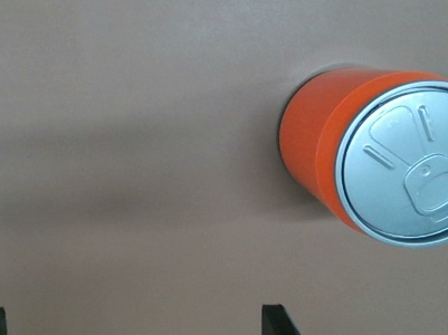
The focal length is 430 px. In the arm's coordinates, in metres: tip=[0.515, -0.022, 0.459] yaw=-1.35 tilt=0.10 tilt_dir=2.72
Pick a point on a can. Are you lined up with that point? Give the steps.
Can: at (402, 152)
Where the gripper would land: (172, 132)
Error right in the picture ≈ 0.226 m
Error up in the picture ≈ 0.009 m, after correcting for the viewing angle (in raw pixels, the point is below the landing spot)
Picture right, in the arm's axes = (cos(yaw), sin(yaw)) = (cos(-1.35), sin(-1.35)) = (0.219, -0.976)
Picture up, in the arm's axes = (-sin(yaw), cos(yaw)) = (0.976, 0.219)
Move = error right × picture right + error up × picture up = 0.226 × (0.219, -0.976) + 0.009 × (0.976, 0.219) = (0.058, -0.219) m
Goal = tip + move = (0.515, -0.022) + (0.058, -0.219) = (0.573, -0.241) m
Length of the move = √(0.058² + (-0.219)²) = 0.227 m
Lined up (within 0.02 m)? 0.227 ≥ 0.02, so no
